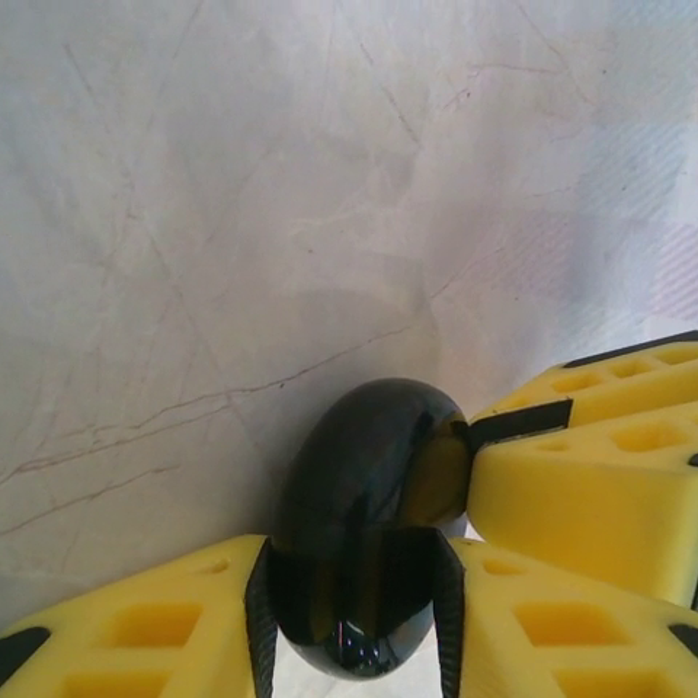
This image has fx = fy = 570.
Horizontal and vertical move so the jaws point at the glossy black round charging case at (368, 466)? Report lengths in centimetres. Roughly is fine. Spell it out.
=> right: zero centimetres / up: two centimetres
